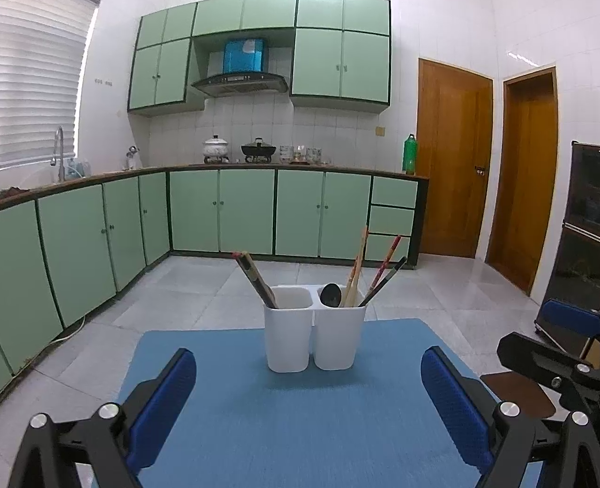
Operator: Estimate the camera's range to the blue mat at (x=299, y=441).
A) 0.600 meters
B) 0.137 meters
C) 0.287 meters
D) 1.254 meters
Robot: C
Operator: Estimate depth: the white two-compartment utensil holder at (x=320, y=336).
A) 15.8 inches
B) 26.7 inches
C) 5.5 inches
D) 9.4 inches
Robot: A
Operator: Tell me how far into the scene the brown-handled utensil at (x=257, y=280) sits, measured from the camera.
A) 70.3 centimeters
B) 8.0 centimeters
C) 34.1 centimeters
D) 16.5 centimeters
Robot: C
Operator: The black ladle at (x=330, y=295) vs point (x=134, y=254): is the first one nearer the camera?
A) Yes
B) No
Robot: A
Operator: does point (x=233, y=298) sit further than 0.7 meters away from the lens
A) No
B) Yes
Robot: B
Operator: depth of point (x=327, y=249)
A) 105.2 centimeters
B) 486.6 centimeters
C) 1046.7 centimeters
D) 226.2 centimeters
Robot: D
